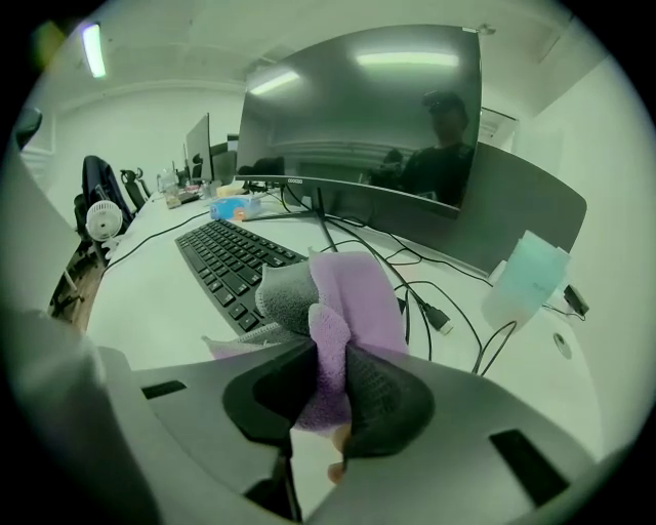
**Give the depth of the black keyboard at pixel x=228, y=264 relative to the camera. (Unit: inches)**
7.8 in

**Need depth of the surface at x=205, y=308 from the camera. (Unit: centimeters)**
15.7 cm

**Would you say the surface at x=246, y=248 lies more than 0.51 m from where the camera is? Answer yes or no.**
no

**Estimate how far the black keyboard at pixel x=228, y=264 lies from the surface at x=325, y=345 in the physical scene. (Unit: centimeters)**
18.5 cm

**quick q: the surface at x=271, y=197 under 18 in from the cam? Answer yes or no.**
no

